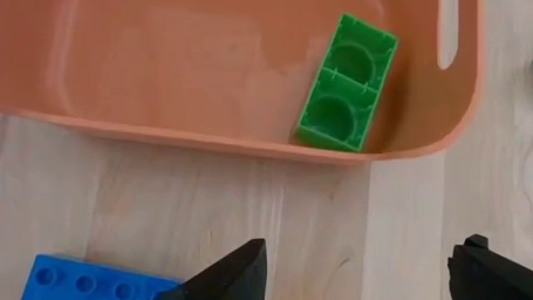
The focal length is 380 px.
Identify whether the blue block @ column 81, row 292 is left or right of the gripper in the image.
Left.

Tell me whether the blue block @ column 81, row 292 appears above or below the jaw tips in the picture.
Below.

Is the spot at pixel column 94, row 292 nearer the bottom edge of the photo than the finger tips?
Yes.

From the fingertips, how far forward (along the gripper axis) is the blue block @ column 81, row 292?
3.7 cm.

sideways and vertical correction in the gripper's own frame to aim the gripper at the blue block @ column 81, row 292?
Left: 11.0 cm, down: 4.1 cm.

